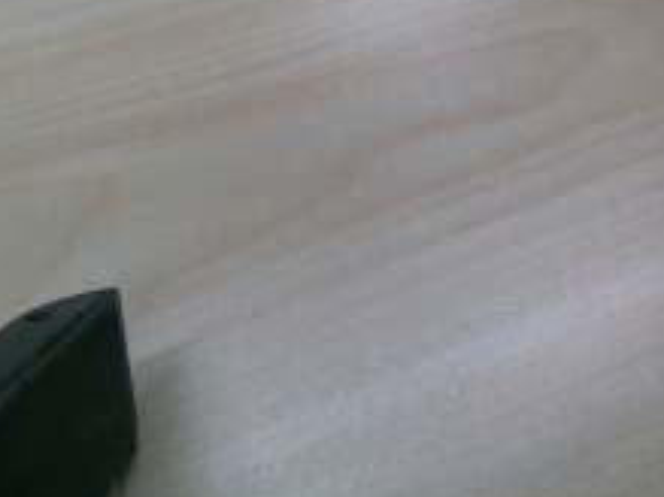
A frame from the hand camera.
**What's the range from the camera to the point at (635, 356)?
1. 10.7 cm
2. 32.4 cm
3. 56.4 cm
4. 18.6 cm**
1.

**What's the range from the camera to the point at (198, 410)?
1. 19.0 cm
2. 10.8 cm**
2.

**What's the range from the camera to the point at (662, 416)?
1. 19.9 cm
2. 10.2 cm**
2.

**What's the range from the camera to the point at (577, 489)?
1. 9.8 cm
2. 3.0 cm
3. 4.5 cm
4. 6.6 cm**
1.

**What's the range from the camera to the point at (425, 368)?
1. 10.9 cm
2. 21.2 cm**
1.

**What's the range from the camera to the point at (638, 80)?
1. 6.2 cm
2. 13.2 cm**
2.

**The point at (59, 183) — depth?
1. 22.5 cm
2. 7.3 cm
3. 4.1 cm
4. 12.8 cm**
4.

